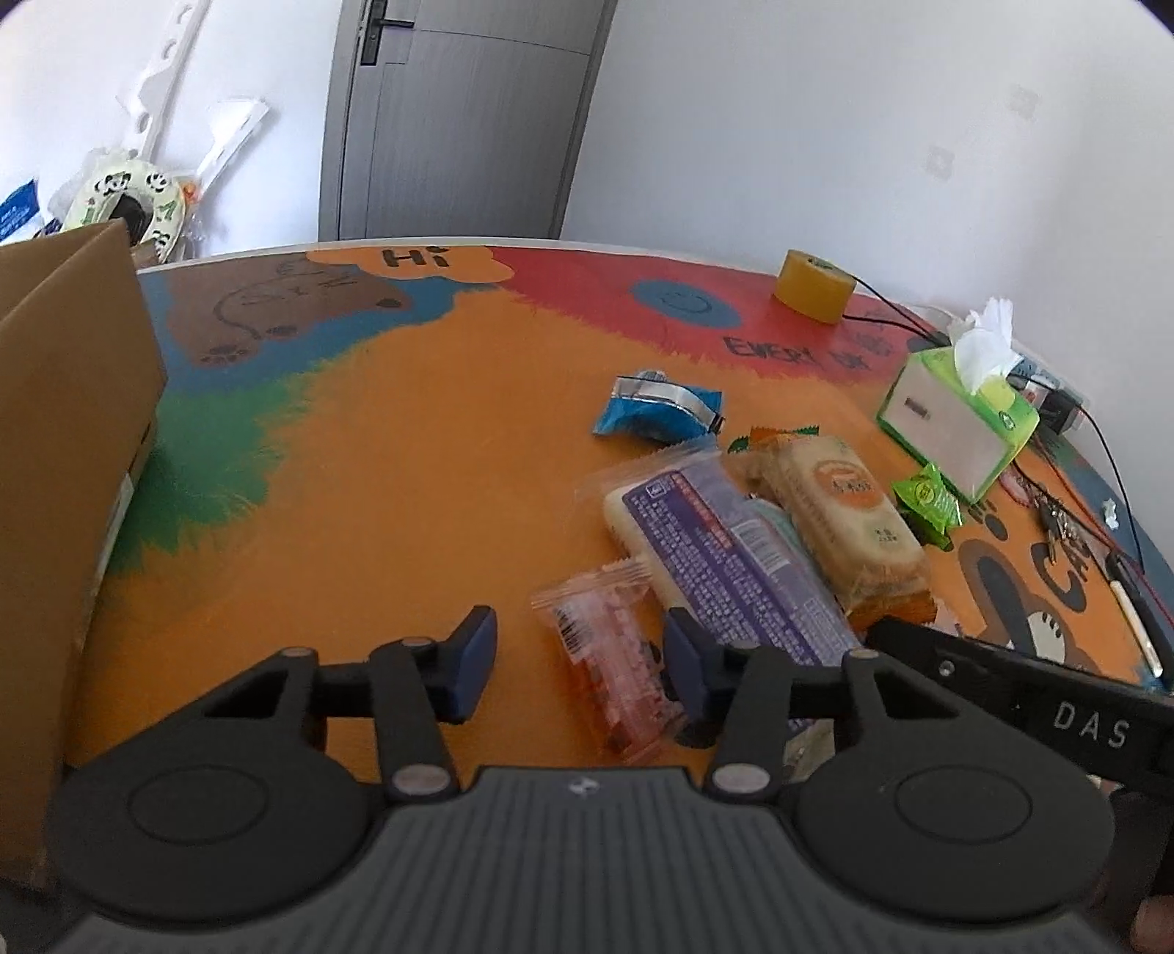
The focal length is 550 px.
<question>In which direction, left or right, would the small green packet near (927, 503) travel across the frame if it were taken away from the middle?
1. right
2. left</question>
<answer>1</answer>
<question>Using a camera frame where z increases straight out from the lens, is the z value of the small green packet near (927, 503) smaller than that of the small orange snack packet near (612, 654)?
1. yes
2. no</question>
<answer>2</answer>
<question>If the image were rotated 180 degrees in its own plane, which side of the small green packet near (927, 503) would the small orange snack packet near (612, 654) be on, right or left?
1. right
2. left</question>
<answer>1</answer>
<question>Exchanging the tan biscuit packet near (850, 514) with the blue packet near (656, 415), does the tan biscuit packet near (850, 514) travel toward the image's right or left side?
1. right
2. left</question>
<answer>2</answer>
